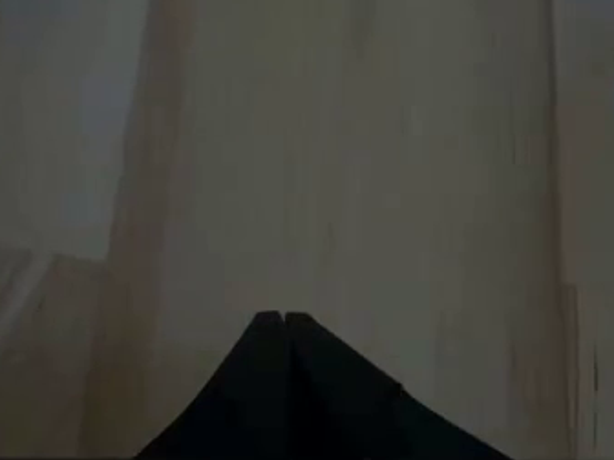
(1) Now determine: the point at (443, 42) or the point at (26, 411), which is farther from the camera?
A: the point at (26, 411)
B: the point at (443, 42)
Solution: B
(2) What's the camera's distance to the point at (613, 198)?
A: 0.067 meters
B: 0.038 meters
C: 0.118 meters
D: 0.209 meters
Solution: D
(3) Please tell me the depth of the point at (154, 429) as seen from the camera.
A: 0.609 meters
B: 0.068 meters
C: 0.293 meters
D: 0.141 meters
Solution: D
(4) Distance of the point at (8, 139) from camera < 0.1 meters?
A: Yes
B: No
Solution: B
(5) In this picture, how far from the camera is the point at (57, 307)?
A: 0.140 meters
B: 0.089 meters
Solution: A
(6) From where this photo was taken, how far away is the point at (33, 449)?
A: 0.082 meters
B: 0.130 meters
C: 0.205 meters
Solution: B
